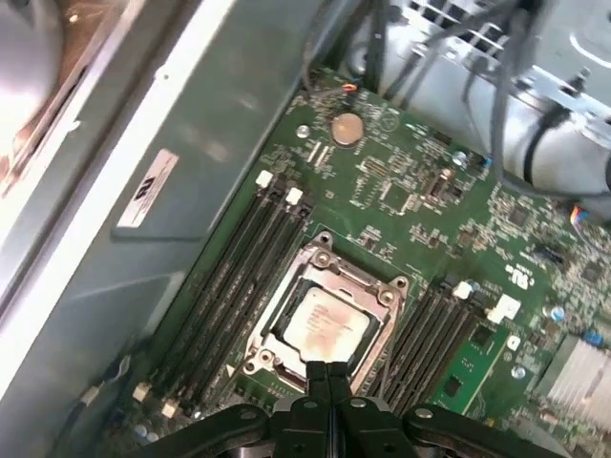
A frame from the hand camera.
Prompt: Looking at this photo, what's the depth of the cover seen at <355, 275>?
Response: 23.4 cm.

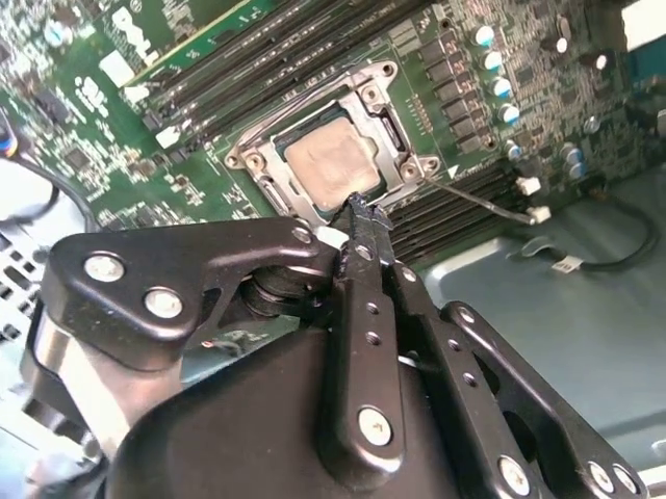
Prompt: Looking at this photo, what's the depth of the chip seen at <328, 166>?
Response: 21.9 cm.

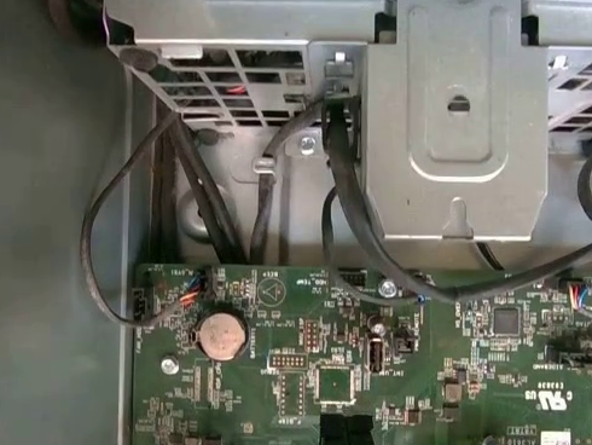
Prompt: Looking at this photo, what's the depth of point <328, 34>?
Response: 13.4 cm.

